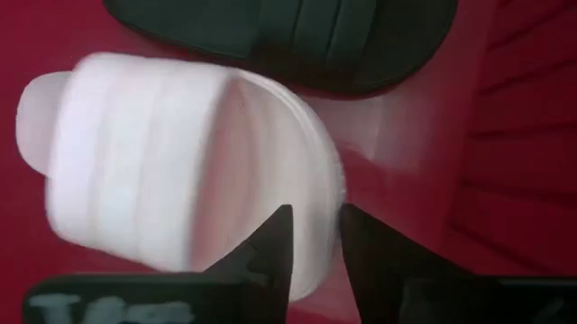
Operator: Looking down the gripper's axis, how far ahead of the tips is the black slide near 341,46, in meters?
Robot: 0.095 m.
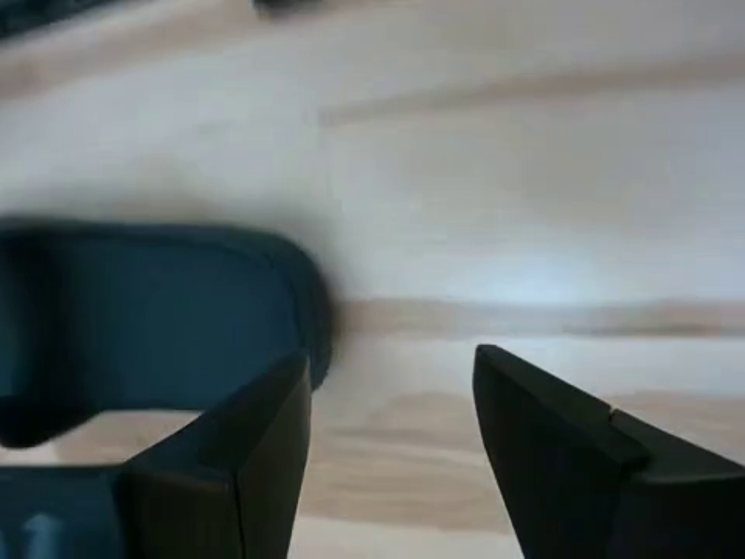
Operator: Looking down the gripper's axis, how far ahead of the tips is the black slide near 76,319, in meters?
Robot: 0.130 m.
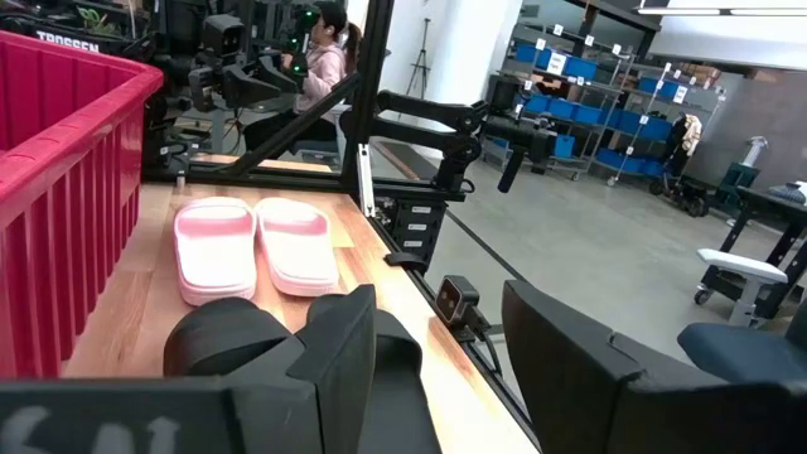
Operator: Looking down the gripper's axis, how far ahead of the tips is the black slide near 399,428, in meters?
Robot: 0.160 m.
